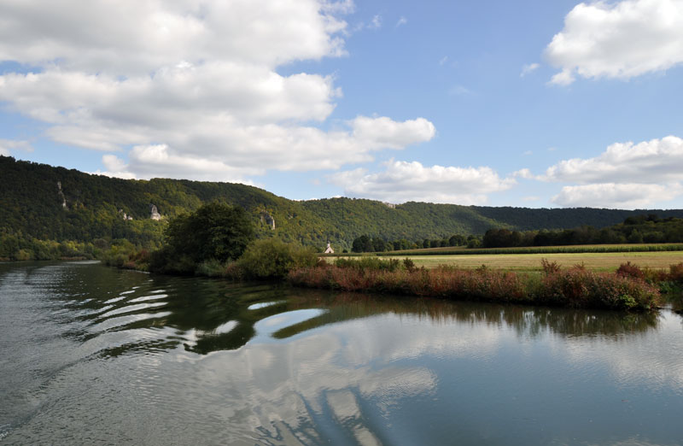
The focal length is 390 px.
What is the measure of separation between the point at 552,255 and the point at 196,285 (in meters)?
36.1

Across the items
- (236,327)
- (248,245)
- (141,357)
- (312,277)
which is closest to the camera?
(141,357)

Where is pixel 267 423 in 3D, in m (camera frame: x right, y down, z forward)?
(-1.08, 2.92, 5.66)

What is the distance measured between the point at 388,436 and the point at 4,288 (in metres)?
31.0

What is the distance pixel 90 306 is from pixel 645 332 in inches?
840

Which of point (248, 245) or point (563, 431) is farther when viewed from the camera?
point (248, 245)

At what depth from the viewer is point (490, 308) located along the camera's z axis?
54.2ft

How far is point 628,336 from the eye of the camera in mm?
10891

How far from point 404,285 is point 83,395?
16.5 m

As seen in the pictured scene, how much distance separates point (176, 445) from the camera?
16.4ft

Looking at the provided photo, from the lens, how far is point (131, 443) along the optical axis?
5.09 m

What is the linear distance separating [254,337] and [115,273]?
3690 cm

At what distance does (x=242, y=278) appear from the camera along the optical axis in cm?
3222

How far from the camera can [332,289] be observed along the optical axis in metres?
24.8

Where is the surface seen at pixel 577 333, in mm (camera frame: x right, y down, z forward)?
(6935, 3248, 11383)

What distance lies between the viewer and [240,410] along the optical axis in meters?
6.13

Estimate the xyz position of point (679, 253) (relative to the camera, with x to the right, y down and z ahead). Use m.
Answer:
(29.71, 2.67, 34.09)

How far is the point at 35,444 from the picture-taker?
509 cm

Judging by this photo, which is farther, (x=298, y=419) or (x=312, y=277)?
(x=312, y=277)

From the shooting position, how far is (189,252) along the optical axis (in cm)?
4109

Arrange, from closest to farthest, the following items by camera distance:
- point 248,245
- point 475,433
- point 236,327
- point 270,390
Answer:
point 475,433 → point 270,390 → point 236,327 → point 248,245

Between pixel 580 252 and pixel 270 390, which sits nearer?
pixel 270 390

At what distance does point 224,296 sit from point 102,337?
32.3 feet
